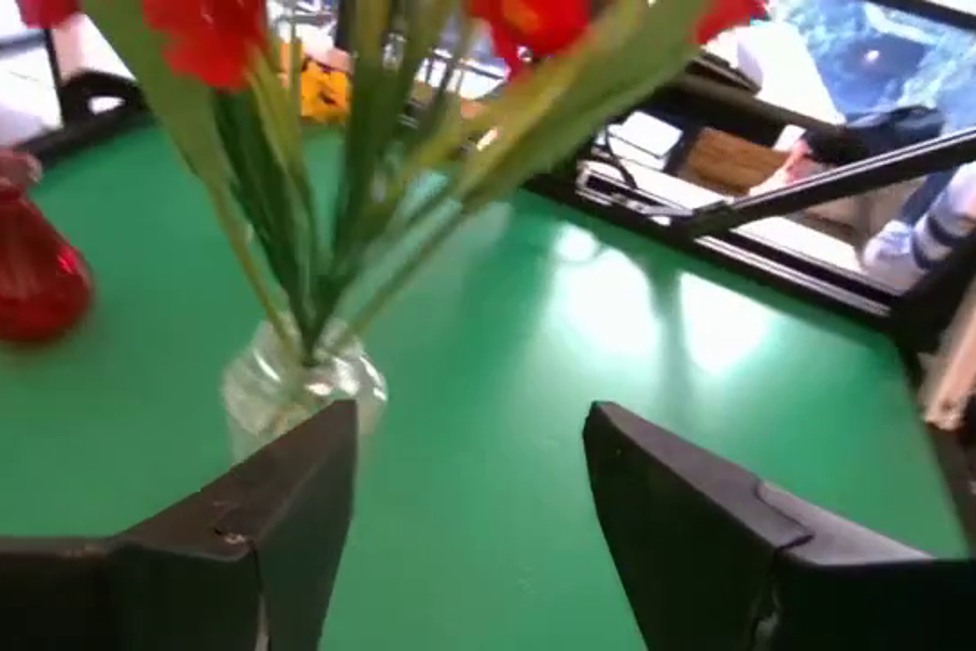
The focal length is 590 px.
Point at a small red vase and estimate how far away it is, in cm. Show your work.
Location: (28, 288)
Endpoints: (2, 148), (34, 340)
Size in the image = √((34 − 2)² + (340 − 148)²) = 195 px
True size ≈ 10.6 cm
Depth = focal length × true size / size in the image = 590 × 10.6 / 195 = 32.1 cm
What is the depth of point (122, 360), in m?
0.35
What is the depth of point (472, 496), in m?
0.34
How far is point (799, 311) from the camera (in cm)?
55.7
